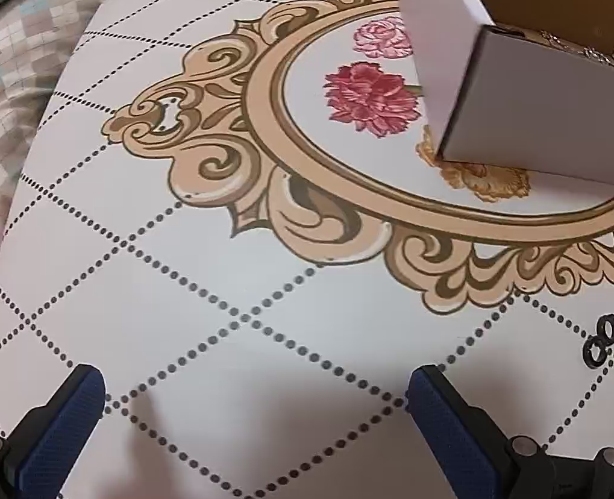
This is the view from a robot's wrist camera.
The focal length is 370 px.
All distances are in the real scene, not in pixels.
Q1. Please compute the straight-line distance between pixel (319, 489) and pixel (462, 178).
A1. Approximately 13 centimetres.

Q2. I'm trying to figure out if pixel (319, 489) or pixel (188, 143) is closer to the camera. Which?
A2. Pixel (319, 489).

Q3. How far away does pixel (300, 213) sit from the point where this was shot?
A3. Approximately 14 centimetres.

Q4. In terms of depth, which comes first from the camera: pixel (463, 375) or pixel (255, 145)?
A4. Pixel (463, 375).

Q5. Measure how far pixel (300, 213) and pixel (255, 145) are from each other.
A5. Approximately 4 centimetres.

